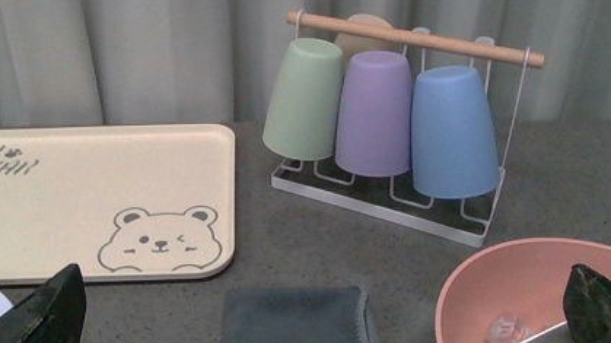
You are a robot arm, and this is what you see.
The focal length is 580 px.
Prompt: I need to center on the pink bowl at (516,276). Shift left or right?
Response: The pink bowl at (516,276)? right.

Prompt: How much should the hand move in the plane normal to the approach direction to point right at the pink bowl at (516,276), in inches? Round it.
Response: It's 7 in right and 9 in down.

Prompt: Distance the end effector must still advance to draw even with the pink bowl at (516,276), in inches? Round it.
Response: About 10 in, forward only.

